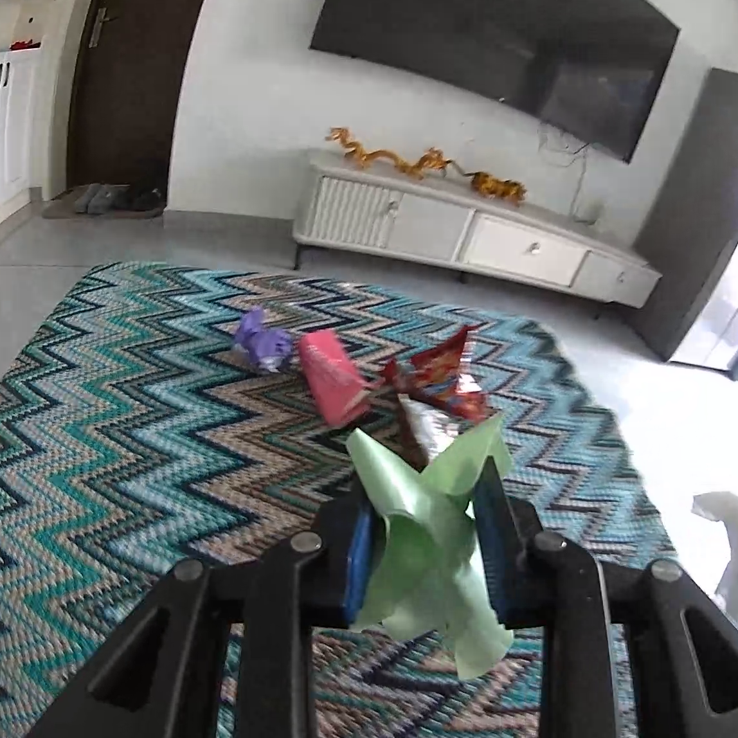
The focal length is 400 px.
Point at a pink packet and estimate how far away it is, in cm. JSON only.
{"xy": [331, 381], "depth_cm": 28.1}
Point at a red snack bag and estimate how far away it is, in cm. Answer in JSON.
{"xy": [447, 381], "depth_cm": 30.4}
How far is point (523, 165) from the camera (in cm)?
161.2
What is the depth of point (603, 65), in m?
1.274
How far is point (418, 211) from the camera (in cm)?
136.4
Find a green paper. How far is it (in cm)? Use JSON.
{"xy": [434, 542], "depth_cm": 9.6}
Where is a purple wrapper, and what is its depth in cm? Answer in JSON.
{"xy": [263, 346], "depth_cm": 27.7}
